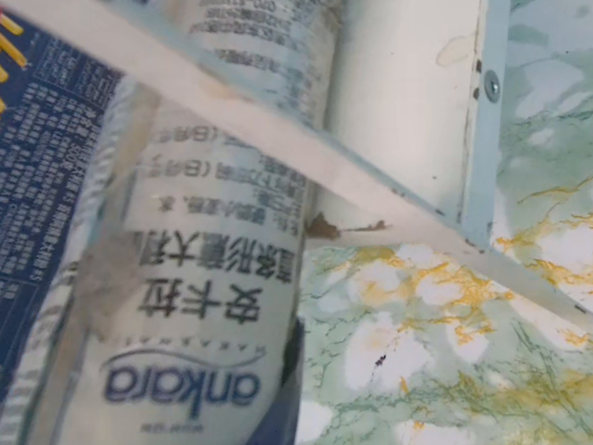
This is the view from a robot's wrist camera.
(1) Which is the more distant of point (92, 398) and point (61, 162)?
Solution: point (61, 162)
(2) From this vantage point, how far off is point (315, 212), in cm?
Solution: 14.5
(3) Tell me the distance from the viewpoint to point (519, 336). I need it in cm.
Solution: 25.5
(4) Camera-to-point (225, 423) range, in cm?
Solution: 11.5
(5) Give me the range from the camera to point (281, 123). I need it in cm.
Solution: 8.7
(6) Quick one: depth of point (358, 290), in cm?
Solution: 34.5
